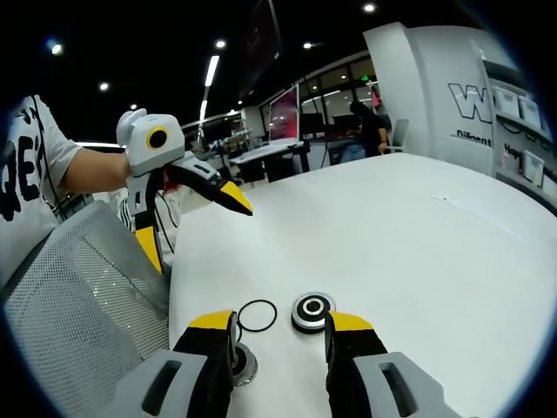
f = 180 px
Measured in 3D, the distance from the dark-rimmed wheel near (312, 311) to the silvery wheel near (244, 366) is 8cm.
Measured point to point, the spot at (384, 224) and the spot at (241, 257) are 25cm apart.
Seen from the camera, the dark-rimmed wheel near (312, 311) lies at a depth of 15cm.
